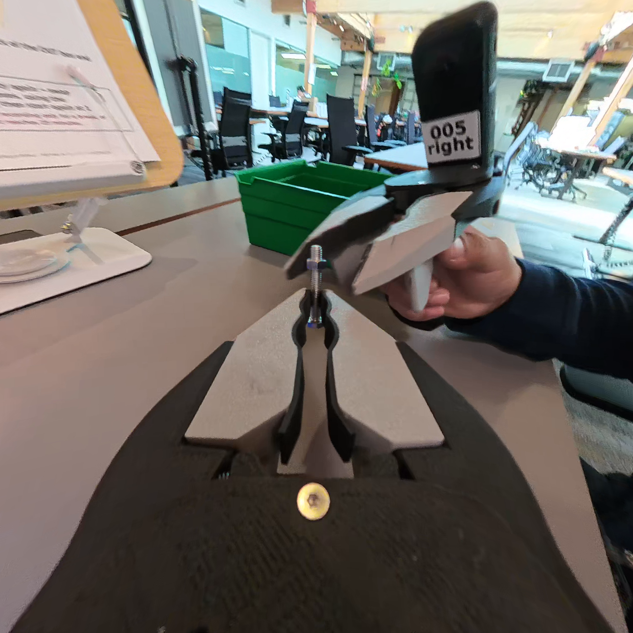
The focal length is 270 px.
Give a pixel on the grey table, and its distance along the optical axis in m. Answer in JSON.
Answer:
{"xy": [103, 342], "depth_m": 0.237}

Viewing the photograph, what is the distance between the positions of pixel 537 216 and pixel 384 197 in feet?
16.04

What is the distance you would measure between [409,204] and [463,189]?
0.04 meters

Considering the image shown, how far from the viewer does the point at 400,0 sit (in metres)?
4.96

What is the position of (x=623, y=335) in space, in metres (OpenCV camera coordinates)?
(0.263, 0.017, 0.228)

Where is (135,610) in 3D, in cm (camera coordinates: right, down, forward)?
(-2.6, 4.2, 3.8)

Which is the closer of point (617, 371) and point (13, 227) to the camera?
point (617, 371)

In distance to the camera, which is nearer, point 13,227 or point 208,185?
point 13,227

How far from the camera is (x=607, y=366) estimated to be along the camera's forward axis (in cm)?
24.2

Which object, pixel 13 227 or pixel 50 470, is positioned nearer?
pixel 50 470

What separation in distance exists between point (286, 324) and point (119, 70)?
365 millimetres

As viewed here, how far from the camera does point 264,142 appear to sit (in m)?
4.61

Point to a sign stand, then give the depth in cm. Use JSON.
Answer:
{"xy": [68, 137], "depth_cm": 23.6}

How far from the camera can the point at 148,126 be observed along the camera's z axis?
294 mm

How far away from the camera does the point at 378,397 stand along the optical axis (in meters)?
0.07

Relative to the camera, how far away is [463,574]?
0.04 metres

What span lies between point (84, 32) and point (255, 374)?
39.3 cm

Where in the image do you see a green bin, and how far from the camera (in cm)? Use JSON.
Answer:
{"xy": [291, 212], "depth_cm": 35.7}

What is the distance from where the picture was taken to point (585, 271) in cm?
240.5

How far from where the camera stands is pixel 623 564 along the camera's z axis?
204 mm

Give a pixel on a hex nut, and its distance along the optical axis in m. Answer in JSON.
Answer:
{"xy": [316, 264], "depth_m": 0.130}
